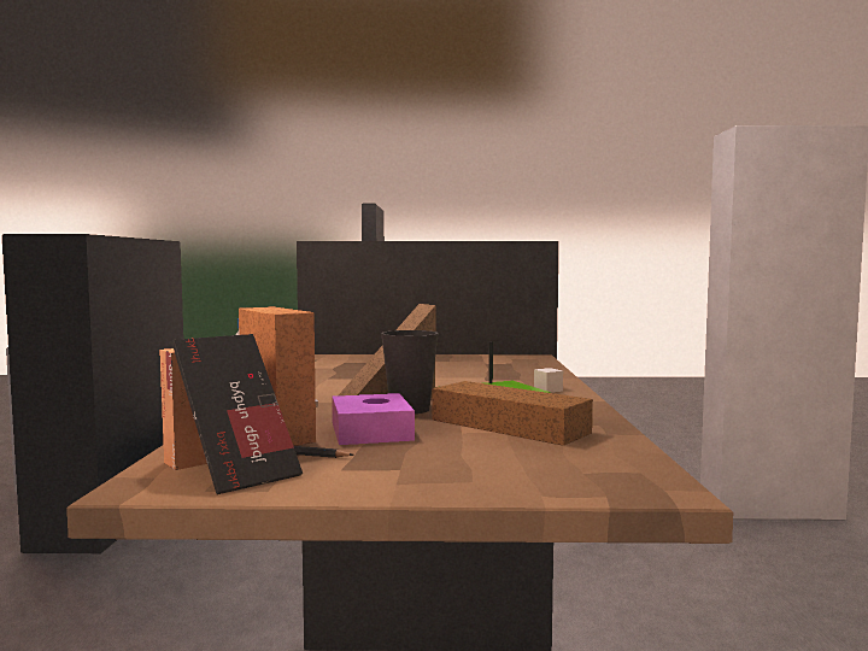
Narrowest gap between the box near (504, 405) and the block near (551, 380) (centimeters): 19
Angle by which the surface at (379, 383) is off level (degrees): 90
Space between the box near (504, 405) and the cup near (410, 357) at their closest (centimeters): 3
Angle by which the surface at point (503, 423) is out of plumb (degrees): 0
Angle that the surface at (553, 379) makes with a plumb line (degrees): 1
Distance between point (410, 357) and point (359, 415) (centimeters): 16
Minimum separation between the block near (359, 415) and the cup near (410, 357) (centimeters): 3
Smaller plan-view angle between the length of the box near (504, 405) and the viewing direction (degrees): 50
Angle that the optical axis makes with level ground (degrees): 5
